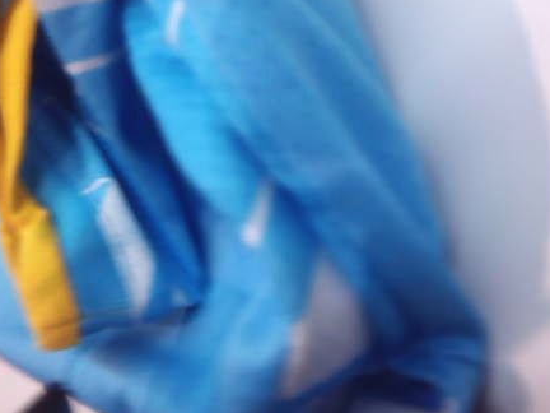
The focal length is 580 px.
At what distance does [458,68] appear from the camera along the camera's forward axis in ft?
0.29

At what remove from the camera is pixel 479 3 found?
0.09 m

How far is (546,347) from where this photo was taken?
3.29 inches

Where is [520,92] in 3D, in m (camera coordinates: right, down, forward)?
(0.035, -0.016, 0.082)

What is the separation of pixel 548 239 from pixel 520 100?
0.78 inches

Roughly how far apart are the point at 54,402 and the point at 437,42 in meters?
0.08

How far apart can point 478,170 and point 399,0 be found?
0.101ft

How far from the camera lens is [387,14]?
9.6 centimetres

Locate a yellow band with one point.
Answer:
[13,130]

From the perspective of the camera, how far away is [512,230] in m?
0.09

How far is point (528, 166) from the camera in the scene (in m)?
0.08

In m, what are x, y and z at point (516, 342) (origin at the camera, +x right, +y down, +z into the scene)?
(0.035, 0.020, 0.086)

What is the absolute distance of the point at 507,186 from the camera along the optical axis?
0.09 m

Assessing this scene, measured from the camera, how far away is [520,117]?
0.271ft
